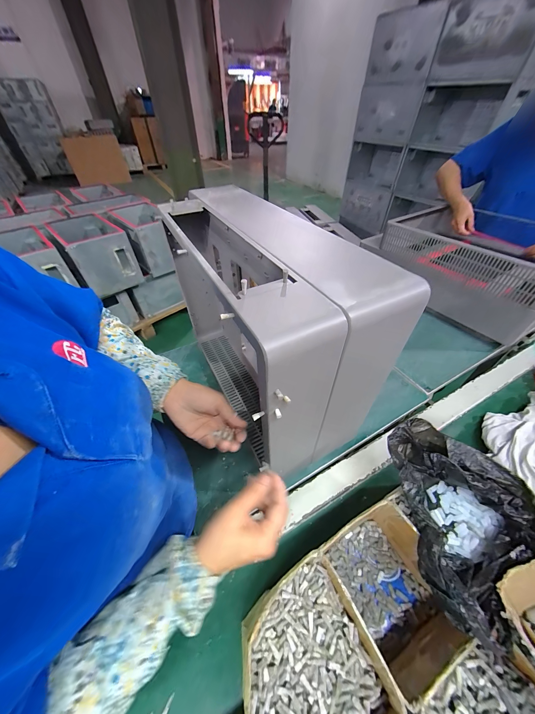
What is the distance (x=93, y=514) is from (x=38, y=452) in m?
0.065

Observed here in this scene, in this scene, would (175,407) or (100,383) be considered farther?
(175,407)

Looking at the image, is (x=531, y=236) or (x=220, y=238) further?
(x=531, y=236)

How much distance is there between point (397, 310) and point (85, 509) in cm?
32.8

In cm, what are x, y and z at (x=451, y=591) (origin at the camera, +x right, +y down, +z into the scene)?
(18.7, 23.9, 24.4)

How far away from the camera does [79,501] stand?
17.9 centimetres

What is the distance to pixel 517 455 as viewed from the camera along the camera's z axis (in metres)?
0.438

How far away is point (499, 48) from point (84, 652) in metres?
2.505

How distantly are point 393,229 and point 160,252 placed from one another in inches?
50.70

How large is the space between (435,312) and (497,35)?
5.150 ft

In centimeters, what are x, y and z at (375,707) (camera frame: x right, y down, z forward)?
(10.9, 35.4, 24.2)

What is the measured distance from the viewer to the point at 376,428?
53.9cm

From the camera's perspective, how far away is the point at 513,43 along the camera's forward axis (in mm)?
1175

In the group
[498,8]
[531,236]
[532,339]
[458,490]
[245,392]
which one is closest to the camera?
[458,490]

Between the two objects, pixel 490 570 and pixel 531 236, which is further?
pixel 531 236

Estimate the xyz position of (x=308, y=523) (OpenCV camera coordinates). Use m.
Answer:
(0.072, 0.293, 0.420)

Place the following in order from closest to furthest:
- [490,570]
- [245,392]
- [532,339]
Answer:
1. [490,570]
2. [245,392]
3. [532,339]

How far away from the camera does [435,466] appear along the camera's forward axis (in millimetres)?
339

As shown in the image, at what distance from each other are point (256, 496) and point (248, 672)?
0.162m

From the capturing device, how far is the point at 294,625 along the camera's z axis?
27.0 centimetres

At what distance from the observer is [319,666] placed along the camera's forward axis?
0.855 feet

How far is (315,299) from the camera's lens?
0.242 meters

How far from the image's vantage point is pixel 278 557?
38.8 cm
